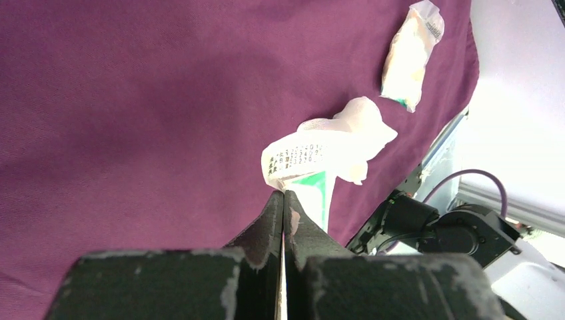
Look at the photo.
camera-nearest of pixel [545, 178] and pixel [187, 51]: pixel [187, 51]
